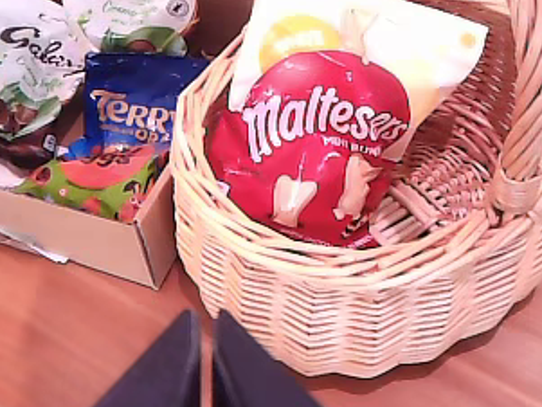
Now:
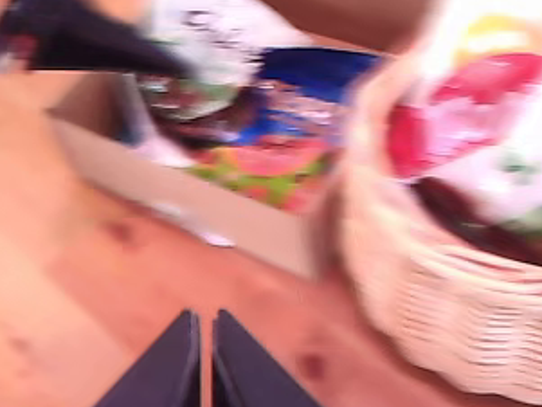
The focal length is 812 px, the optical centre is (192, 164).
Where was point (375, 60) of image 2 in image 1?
[192, 63]
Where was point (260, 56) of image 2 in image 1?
[81, 68]
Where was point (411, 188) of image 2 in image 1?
[234, 189]
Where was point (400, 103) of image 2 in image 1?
[216, 107]
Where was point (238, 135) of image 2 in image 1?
[67, 150]
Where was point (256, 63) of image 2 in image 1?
[78, 75]
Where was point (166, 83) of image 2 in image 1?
out of view
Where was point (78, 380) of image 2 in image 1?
out of view
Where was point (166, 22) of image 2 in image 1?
out of view
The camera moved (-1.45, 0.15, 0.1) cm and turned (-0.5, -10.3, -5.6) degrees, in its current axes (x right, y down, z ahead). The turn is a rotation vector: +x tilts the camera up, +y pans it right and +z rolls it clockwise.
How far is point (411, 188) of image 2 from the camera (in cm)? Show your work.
In image 1: (234, 189)
Lens distortion: small
Corrected for the turn = (234, 189) rotated by (0.5, 10.3, 5.6) degrees = (381, 194)
Shift in x = 381 - 411 = -30 px
Pixels from centre = 381 - 192 = 189 px
Depth = (focal length · move right - pixels from centre · move ahead) / shift = (812 · (-1.45) - 189 · 0.1) / (-30) = (-1177.4 - 18.9) / (-30) = -1196.3 / (-30) = 39.9 cm
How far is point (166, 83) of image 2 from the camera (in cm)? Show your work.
In image 1: out of view, so can't triangulate
Estimated depth ≈ 56.2 cm
